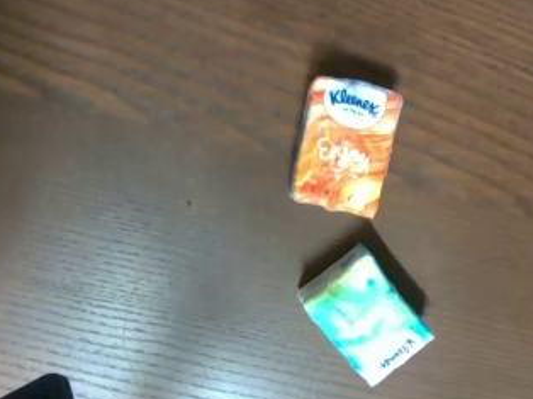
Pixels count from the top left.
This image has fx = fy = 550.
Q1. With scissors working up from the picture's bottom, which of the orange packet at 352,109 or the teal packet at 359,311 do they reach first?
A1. the teal packet

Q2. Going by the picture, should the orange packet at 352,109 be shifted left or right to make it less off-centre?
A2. left

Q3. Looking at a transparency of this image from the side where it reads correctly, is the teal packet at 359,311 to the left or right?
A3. right

